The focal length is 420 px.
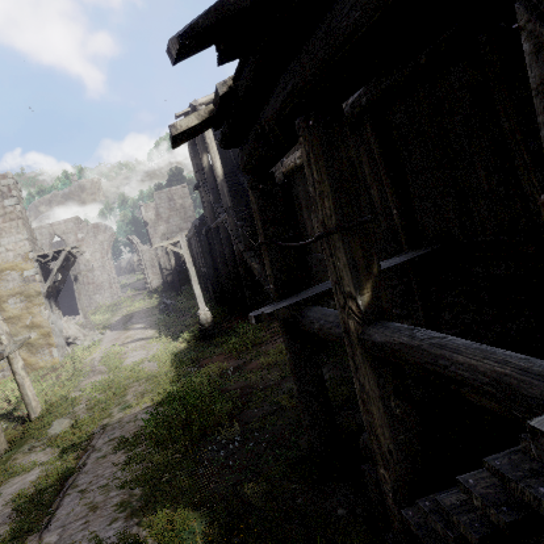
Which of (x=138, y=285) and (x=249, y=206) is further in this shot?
(x=138, y=285)

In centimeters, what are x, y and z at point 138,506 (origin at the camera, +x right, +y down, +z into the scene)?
(-180, 308, 571)

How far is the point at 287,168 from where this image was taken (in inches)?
412

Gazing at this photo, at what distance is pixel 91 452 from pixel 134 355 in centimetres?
1030

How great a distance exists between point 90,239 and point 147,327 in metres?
25.1

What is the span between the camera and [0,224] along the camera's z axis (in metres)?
21.6

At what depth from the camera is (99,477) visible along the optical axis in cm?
742

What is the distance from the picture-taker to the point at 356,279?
11.9 feet

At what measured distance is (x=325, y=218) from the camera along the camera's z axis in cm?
364

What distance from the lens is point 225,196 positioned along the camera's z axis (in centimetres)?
1892

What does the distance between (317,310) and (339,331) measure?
729 millimetres

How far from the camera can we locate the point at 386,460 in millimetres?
3805

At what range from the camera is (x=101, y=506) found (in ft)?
20.8

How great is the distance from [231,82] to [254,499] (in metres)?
5.24

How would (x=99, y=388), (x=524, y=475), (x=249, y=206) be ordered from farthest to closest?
(x=249, y=206) > (x=99, y=388) > (x=524, y=475)

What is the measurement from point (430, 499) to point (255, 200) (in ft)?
12.5

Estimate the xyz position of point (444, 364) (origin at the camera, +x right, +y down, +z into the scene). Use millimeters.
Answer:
(961, 510, 2636)

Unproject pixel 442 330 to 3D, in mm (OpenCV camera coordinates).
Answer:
(2384, 795, 6574)

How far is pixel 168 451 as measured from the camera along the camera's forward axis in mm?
7606

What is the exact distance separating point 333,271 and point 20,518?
21.8ft

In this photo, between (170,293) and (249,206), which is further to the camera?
(170,293)

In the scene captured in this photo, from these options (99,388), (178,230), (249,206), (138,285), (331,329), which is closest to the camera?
(331,329)
